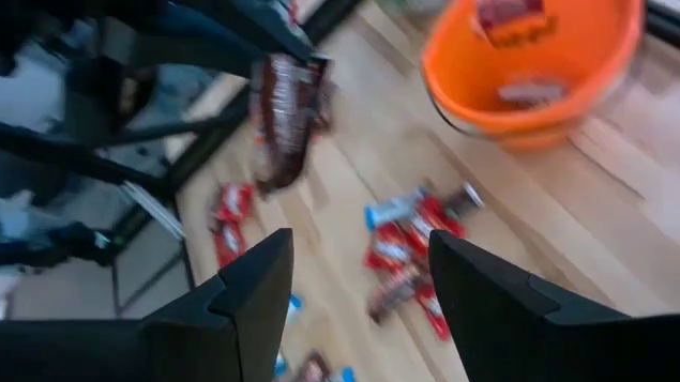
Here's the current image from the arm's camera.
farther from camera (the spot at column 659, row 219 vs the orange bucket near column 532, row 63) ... the orange bucket near column 532, row 63
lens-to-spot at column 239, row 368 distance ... 2.4 inches
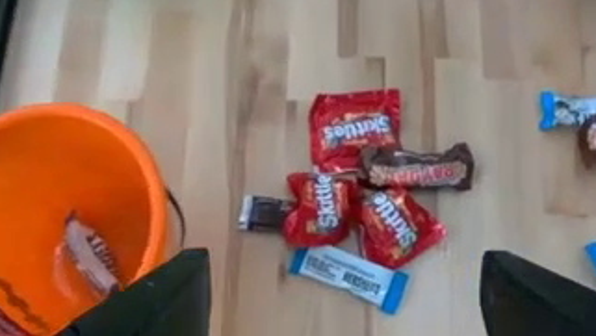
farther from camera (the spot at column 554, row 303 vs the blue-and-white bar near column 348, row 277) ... the blue-and-white bar near column 348, row 277
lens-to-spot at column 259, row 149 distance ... 20.9 inches
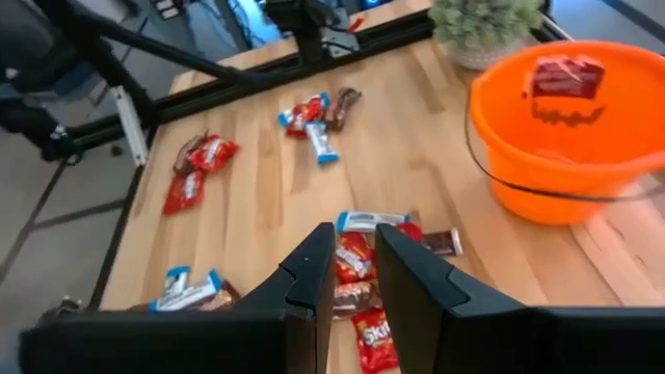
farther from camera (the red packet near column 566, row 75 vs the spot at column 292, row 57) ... the spot at column 292, row 57
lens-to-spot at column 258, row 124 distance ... 24.4 inches
